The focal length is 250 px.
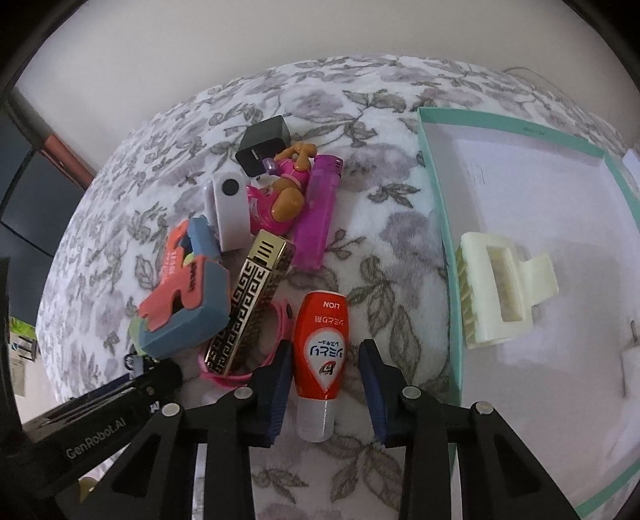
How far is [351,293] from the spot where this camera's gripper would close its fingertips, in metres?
0.034

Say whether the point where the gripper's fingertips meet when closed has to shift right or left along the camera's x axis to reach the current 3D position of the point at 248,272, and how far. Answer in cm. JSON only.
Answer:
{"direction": "left", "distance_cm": 3.8}

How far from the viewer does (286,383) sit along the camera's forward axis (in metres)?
0.097

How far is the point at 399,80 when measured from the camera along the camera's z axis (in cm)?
21.4

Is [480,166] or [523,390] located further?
[480,166]

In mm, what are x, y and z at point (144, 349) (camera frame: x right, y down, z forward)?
(-104, 39, 111)

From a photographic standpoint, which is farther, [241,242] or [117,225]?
[117,225]

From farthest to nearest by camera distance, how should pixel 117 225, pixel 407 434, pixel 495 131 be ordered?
1. pixel 117 225
2. pixel 495 131
3. pixel 407 434

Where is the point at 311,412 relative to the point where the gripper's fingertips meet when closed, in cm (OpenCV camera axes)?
(-0.7, 2.5, -2.5)

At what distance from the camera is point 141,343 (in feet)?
0.368

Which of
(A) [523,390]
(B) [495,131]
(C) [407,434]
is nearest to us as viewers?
(C) [407,434]

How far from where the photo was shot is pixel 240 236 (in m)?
0.139

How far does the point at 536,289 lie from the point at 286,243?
0.405 feet

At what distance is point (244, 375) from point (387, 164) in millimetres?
172

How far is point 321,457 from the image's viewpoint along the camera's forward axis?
0.357 ft

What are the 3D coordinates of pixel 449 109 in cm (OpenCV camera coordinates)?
(9.7, -13.4, 13.7)

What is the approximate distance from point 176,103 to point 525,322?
2.461 ft

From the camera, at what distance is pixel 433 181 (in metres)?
0.133

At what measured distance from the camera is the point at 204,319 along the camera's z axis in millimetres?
99

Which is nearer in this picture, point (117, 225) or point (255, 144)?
point (255, 144)

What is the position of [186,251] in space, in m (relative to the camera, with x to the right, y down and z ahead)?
(-0.098, -0.022, 0.154)

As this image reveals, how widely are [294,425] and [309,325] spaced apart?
0.199 ft

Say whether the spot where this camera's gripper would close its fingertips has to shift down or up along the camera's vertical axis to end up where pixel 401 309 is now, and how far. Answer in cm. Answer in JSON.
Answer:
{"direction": "up", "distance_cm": 2.2}

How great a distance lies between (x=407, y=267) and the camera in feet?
0.447

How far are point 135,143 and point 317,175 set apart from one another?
585 mm

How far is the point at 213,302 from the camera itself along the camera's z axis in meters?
0.098
